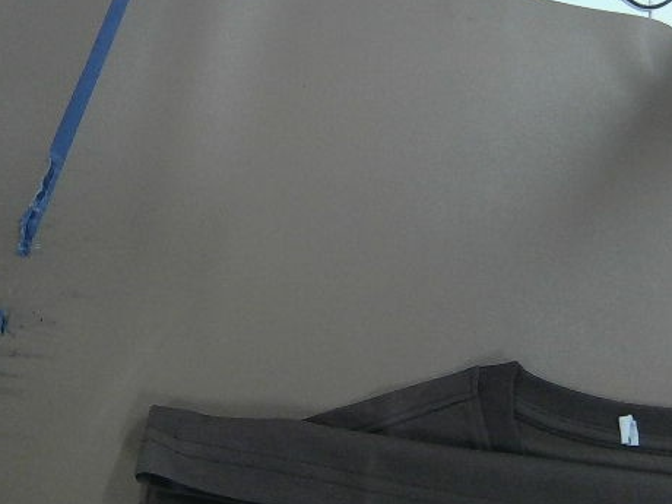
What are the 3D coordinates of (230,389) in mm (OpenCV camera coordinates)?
(-51, 67, 330)

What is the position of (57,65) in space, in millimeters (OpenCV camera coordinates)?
(-160, -107, 377)

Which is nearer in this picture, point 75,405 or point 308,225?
point 75,405

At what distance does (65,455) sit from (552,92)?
13.70 inches

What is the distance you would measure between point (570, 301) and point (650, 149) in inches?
4.83

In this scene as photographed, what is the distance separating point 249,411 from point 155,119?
0.557 feet

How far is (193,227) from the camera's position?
1.170ft

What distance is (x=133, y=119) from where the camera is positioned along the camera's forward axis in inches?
14.69

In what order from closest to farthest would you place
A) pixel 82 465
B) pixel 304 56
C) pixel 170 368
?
pixel 82 465 < pixel 170 368 < pixel 304 56

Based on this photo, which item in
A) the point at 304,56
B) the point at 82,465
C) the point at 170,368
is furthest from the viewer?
the point at 304,56

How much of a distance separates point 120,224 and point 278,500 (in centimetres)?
15.8

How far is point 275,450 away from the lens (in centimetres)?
32.4

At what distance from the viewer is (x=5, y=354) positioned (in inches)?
12.42

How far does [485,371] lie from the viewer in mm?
355

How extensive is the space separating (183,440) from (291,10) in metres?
0.27

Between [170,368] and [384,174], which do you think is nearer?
[170,368]

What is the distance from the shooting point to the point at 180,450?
31.5cm

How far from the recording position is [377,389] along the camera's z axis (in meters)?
0.34

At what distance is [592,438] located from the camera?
354mm

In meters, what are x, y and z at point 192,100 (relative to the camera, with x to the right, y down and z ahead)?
(-0.083, -0.088, 0.384)

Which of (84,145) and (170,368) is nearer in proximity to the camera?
(170,368)

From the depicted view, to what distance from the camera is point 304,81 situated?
40.4cm

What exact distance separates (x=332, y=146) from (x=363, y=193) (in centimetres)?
3.4
